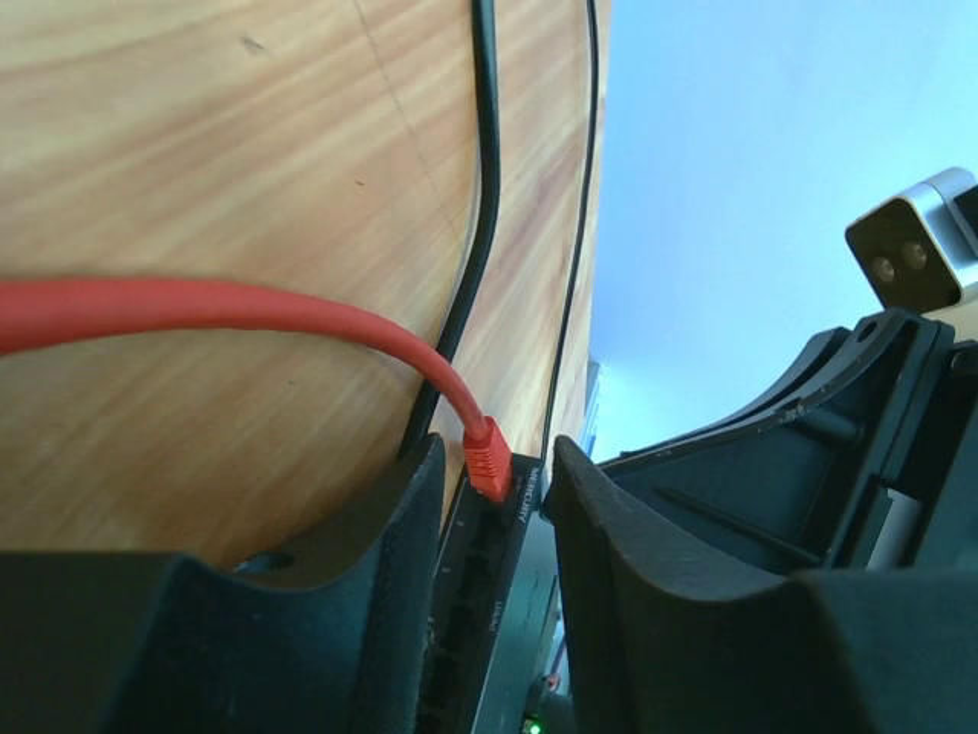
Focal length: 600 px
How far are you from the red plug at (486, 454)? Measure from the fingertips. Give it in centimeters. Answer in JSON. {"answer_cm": 0.9}
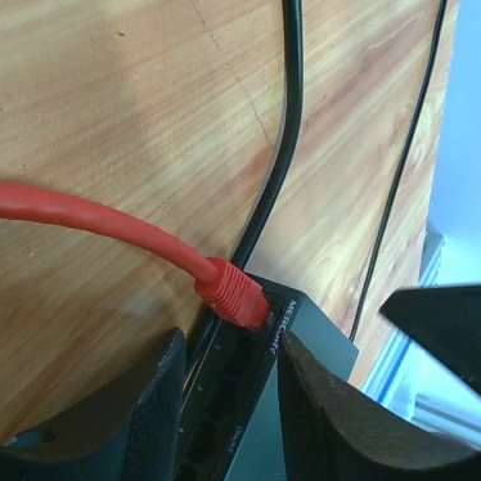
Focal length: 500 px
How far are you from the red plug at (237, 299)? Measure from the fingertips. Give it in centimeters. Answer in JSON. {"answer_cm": 1.3}
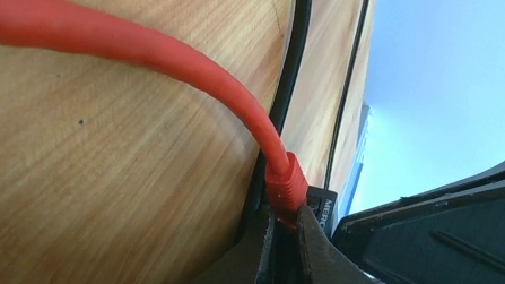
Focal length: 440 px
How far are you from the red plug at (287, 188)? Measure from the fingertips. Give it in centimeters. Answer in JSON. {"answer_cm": 2.3}
